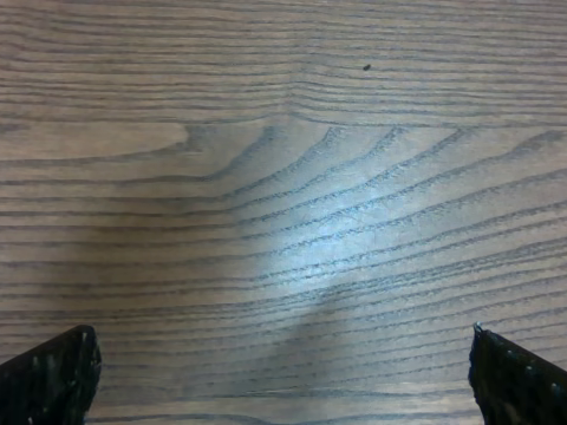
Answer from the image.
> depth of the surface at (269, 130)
About 18.1 centimetres from the camera.
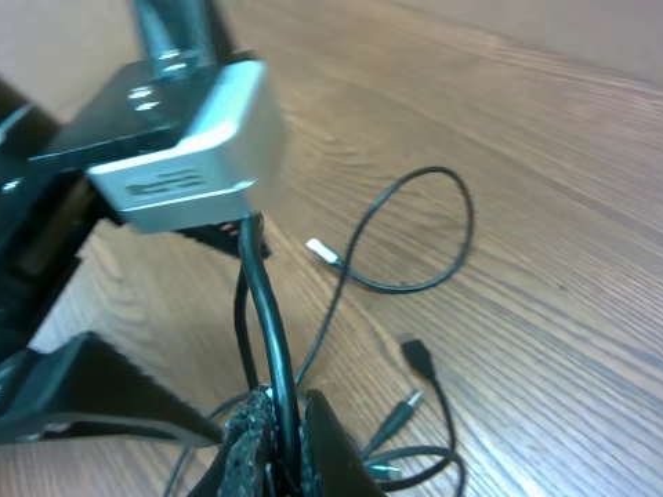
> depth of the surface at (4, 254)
About 11.9 centimetres from the camera.
